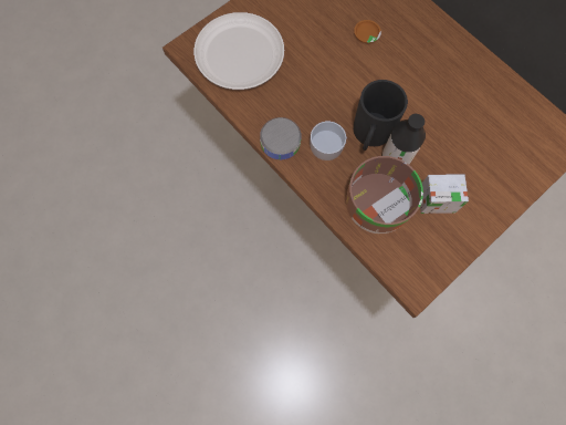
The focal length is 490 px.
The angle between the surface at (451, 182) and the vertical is 90 degrees.
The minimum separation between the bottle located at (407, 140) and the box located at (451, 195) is 1.9 in.
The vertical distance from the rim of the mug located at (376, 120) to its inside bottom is 4.5 in.
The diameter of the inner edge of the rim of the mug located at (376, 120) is 3.2 in.
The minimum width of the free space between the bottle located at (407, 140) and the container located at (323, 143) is 3.1 in.
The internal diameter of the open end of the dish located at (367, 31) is 2.1 in.
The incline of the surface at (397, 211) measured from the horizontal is 0 degrees.
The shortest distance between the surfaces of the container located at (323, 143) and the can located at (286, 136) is 0.7 in.
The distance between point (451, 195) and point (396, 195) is 4.5 in.
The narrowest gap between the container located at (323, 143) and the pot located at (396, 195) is 2.3 in.
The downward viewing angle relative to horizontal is 72 degrees.
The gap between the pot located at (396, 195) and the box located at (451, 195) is 0.6 in.
